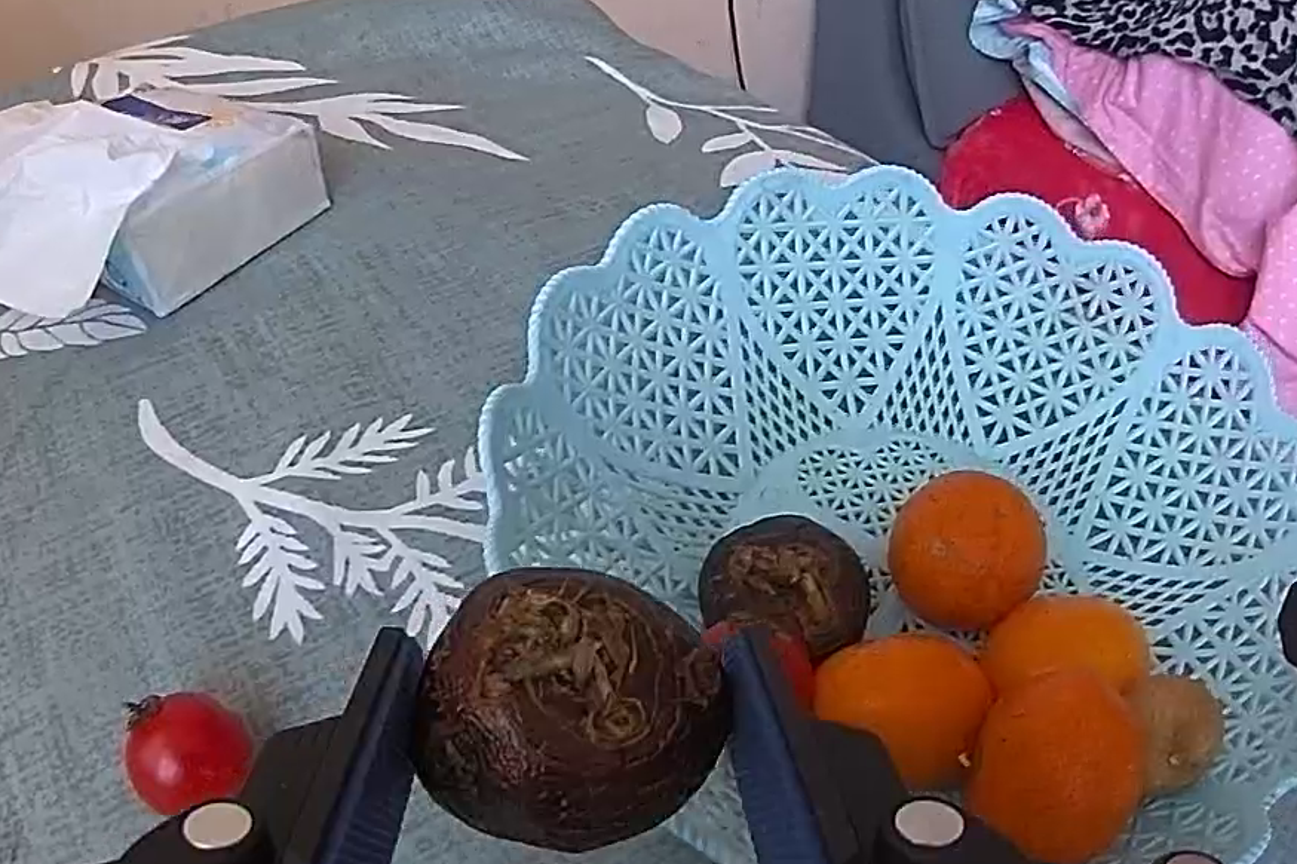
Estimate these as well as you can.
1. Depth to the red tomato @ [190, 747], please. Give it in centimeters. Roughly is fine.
17 centimeters
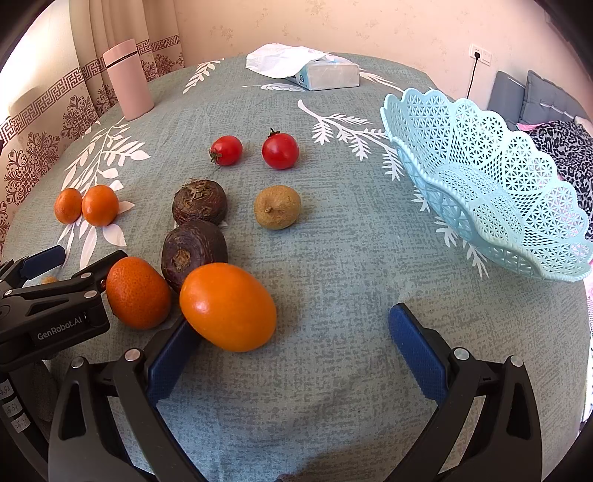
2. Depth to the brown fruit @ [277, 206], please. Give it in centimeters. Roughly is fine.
13 centimeters
